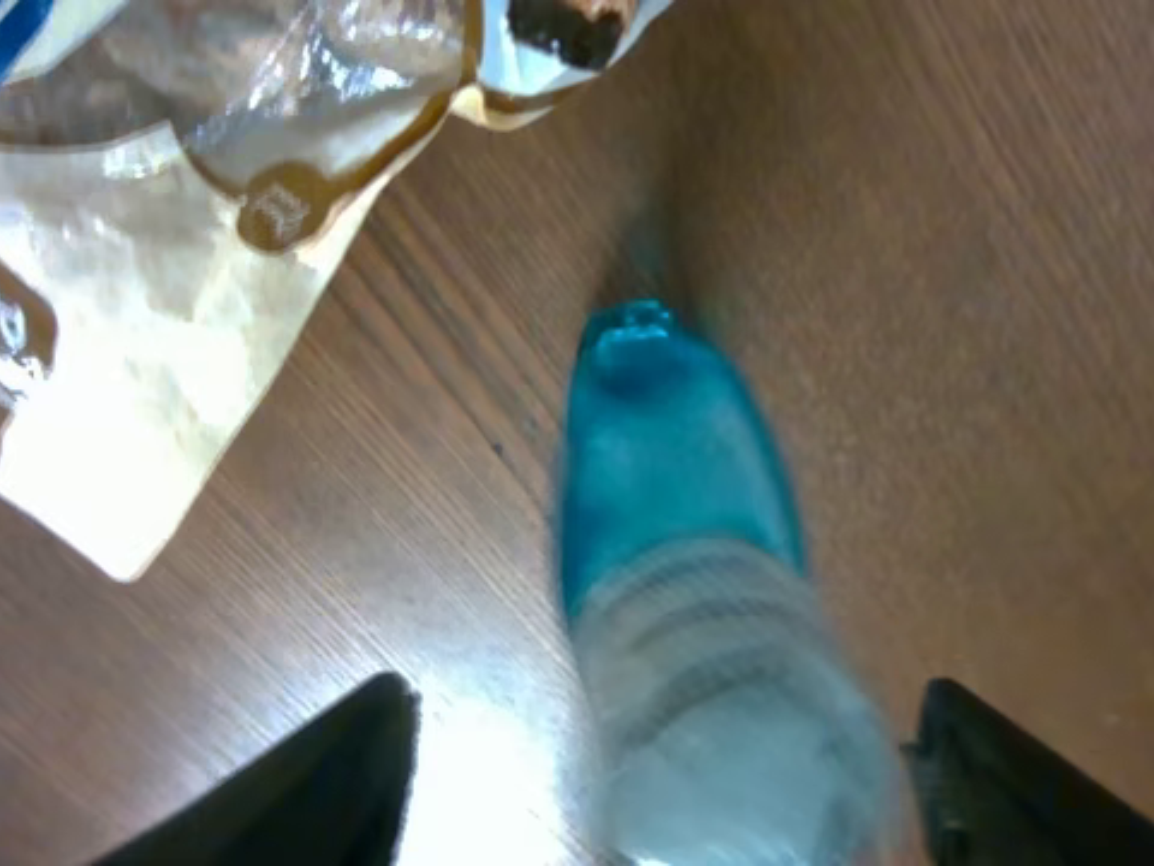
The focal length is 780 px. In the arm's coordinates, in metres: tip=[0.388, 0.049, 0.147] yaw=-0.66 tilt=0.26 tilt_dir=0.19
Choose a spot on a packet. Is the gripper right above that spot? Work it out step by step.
Packet: pixel (157, 145)
Where the gripper would land: (580, 438)
Offset right in the image ≈ -0.101 m
Offset up in the image ≈ 0.079 m
Image right, in the arm's axes = (cos(yaw), sin(yaw)) = (cos(-0.66), sin(-0.66)) = (0.790, -0.613)
Image up, in the arm's axes = (-sin(yaw), cos(yaw)) = (0.613, 0.790)
Move = offset right × image right + offset up × image up = -0.101 × (0.790, -0.613) + 0.079 × (0.613, 0.790) = (-0.031, 0.124) m
New position = tip + move = (0.388, 0.049) + (-0.031, 0.124) = (0.357, 0.173) m
Distance to move = √((-0.031)² + 0.124²) = 0.128 m
Lined up (within 0.02 m)? 0.128 ≥ 0.02, so no
